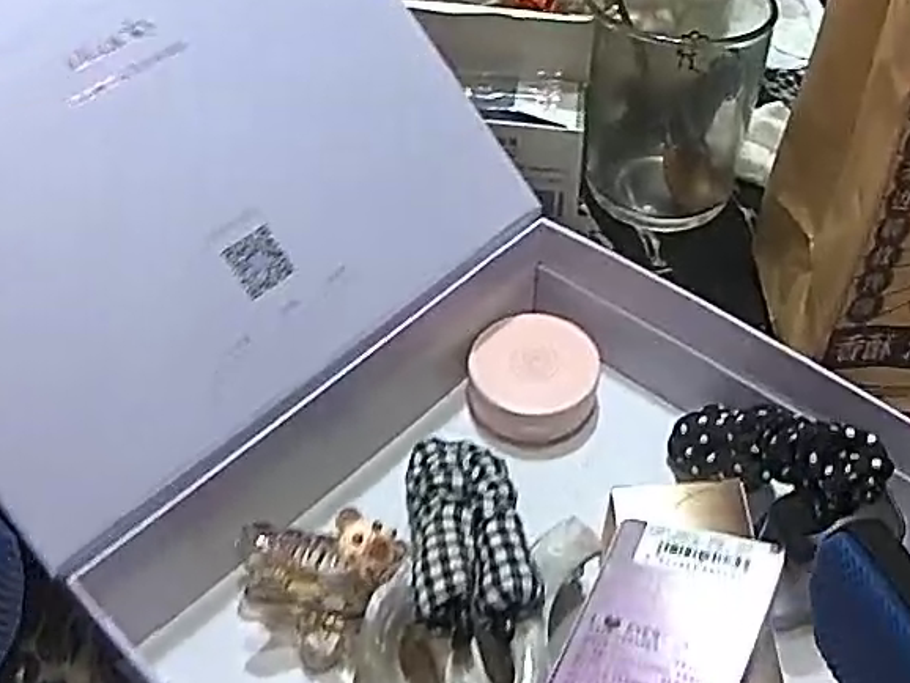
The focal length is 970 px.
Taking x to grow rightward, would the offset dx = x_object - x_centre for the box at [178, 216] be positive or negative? negative
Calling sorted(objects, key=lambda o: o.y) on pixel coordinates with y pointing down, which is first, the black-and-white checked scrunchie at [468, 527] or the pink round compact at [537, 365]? the pink round compact
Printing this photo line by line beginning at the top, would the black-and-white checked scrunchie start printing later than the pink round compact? yes
